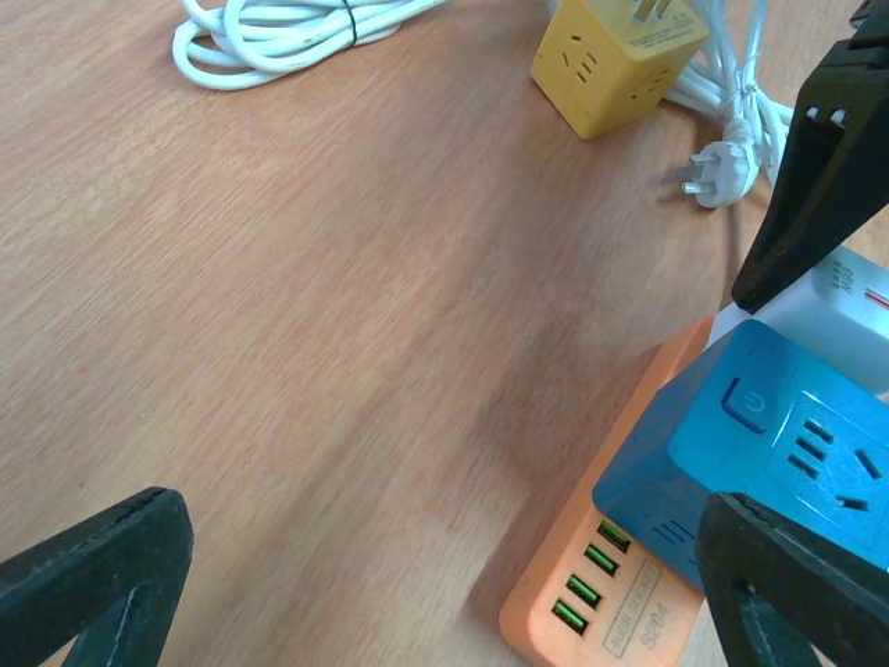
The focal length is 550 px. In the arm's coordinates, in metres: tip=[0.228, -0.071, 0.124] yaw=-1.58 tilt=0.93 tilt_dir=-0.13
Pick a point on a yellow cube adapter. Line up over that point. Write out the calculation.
Yellow cube adapter: pixel (618, 57)
Going straight down, the gripper lands at: (394, 564)
Error right in the picture ≈ 0.095 m
Error up in the picture ≈ 0.228 m
Picture right, in the arm's axes = (cos(yaw), sin(yaw)) = (cos(-1.58), sin(-1.58)) = (-0.009, -1.000)
Picture up, in the arm's axes = (-sin(yaw), cos(yaw)) = (1.000, -0.009)
Move = error right * picture right + error up * picture up = 0.095 * (-0.009, -1.000) + 0.228 * (1.000, -0.009) = (0.227, -0.097) m
Goal = tip + move = (0.228, -0.071) + (0.227, -0.097) = (0.455, -0.168) m
Length of the move = sqrt(0.227^2 + (-0.097)^2) = 0.247 m
Lined up already (within 0.02 m)? 0.247 >= 0.02, so no
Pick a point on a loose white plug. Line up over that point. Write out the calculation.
Loose white plug: pixel (723, 173)
Going straight down, the gripper lands at: (394, 564)
Error right in the picture ≈ 0.161 m
Error up in the picture ≈ 0.190 m
Picture right, in the arm's axes = (cos(yaw), sin(yaw)) = (cos(-1.58), sin(-1.58)) = (-0.009, -1.000)
Picture up, in the arm's axes = (-sin(yaw), cos(yaw)) = (1.000, -0.009)
Move = error right * picture right + error up * picture up = 0.161 * (-0.009, -1.000) + 0.190 * (1.000, -0.009) = (0.189, -0.163) m
Goal = tip + move = (0.228, -0.071) + (0.189, -0.163) = (0.417, -0.234) m
Length of the move = sqrt(0.189^2 + (-0.163)^2) = 0.250 m
Lined up already (within 0.02 m)? 0.250 >= 0.02, so no
